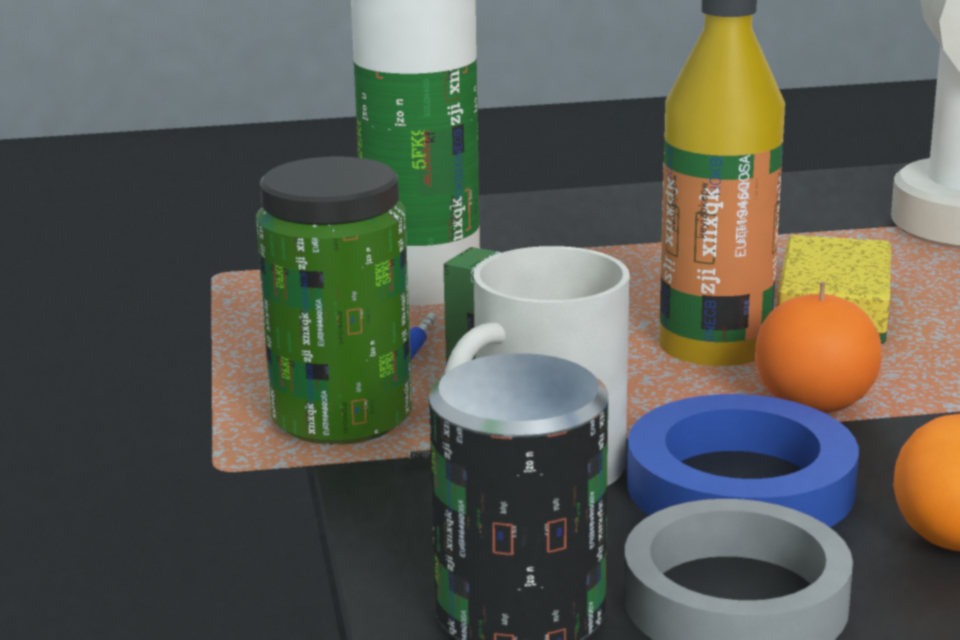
| farther one between point (80, 441) and the can near (519, 498) | Point (80, 441). |
| distance from camera to the jar near (335, 299) | 850 mm. |
| point (465, 205) camera depth | 1054 mm. |
| sensor-to-point (381, 5) distance | 997 mm. |
| estimated depth of point (471, 126) | 1042 mm. |
| point (920, 141) vs point (925, 239) nearer | Point (925, 239). |
| point (468, 585) distance from viewpoint | 696 mm. |
